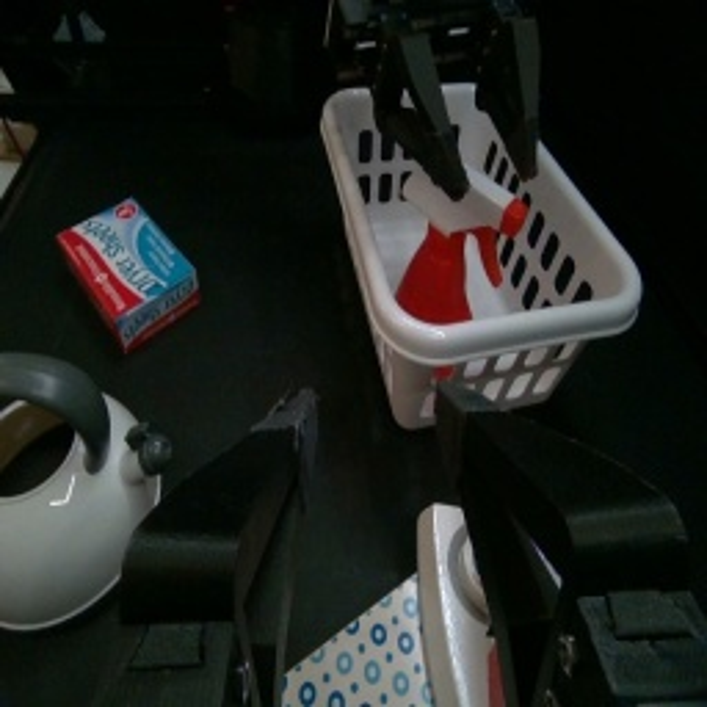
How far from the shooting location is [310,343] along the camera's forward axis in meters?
0.378

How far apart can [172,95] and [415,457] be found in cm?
50.7

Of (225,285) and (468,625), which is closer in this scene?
(468,625)

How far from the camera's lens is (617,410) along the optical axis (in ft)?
1.194

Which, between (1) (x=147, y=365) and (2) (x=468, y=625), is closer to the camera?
(2) (x=468, y=625)

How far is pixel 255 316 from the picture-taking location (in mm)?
391

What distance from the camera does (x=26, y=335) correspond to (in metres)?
0.359

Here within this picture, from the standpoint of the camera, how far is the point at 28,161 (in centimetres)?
49.7

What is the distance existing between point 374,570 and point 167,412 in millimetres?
177

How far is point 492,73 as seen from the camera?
0.281 meters

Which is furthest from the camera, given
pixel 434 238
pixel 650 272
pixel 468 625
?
pixel 650 272

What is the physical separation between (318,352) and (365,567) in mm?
147

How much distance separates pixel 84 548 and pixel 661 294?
0.529 metres

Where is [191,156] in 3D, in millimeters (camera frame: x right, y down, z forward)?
(-202, -180, 531)

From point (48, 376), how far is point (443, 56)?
0.879 feet

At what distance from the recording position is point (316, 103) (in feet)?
1.862

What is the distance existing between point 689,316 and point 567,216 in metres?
0.190

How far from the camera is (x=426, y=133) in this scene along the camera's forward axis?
0.833 feet

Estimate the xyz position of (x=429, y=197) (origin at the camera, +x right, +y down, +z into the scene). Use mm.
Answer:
(50, -79, 296)

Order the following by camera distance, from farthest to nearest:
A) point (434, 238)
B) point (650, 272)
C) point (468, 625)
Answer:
point (650, 272), point (434, 238), point (468, 625)

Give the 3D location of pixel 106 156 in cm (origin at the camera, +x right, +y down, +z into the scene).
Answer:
(-30.0, -17.6, 51.6)

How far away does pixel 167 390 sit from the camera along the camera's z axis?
0.338 metres

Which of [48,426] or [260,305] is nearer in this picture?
[48,426]
